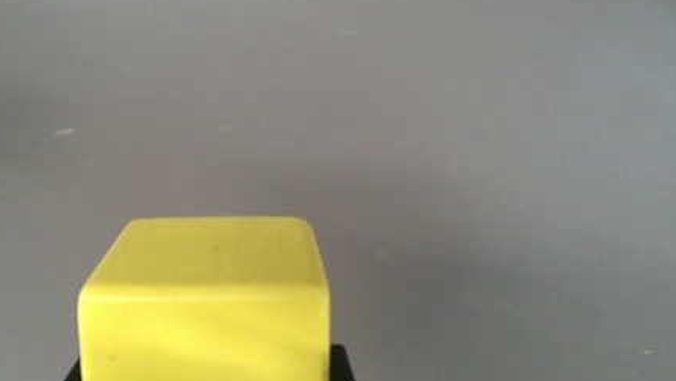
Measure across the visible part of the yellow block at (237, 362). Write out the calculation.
Real size: about 4.9 cm
Opposite edges: (82, 362), (327, 362)
Apparent size = 327 - 82 = 245 px
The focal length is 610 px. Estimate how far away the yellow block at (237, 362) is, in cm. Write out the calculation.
Distance from the camera = focal length * real size / apparent size = 610 * 4.9 / 245 = 12.2 cm
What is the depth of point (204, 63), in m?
0.375
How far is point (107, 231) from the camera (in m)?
0.403
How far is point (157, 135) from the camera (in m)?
0.386
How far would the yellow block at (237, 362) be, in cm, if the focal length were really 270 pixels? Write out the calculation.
Distance from the camera = focal length * real size / apparent size = 270 * 4.9 / 245 = 5.4 cm
